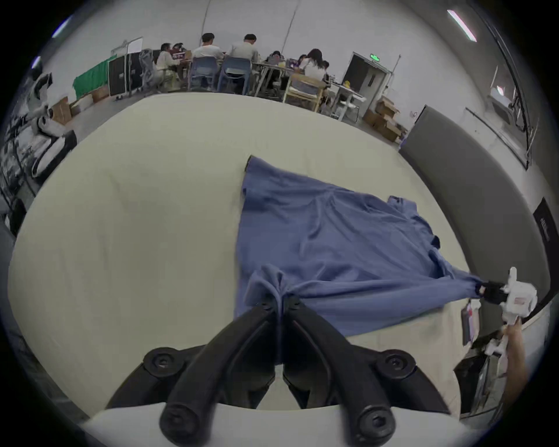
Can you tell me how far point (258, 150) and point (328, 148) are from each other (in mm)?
298

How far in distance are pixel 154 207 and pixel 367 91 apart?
7.182 m

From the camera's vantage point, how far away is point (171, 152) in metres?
0.356

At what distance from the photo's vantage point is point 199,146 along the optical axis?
39.6 centimetres

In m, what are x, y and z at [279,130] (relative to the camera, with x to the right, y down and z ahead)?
(0.000, -0.359, 0.569)

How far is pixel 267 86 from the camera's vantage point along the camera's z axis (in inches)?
121.84

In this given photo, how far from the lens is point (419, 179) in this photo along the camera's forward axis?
32.51 inches

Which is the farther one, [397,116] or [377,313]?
[397,116]

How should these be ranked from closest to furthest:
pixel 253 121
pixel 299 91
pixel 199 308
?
pixel 199 308, pixel 253 121, pixel 299 91

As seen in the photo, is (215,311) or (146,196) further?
(146,196)

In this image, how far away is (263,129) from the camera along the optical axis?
544 millimetres

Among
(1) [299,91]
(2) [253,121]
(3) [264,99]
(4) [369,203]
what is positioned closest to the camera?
(4) [369,203]

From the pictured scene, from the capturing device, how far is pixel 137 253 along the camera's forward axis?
198 millimetres

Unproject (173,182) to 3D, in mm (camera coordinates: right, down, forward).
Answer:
(-228, -90, 300)

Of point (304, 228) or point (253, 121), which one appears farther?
point (253, 121)

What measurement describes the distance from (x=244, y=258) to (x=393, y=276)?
0.960 feet

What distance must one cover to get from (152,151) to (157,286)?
379 mm

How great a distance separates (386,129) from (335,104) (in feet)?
7.414

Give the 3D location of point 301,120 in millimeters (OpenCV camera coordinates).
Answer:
(108, -523, 724)

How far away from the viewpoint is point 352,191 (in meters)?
0.415

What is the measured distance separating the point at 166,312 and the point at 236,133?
1.711 ft

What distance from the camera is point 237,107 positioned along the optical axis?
659mm

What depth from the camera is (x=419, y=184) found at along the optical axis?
2.439ft
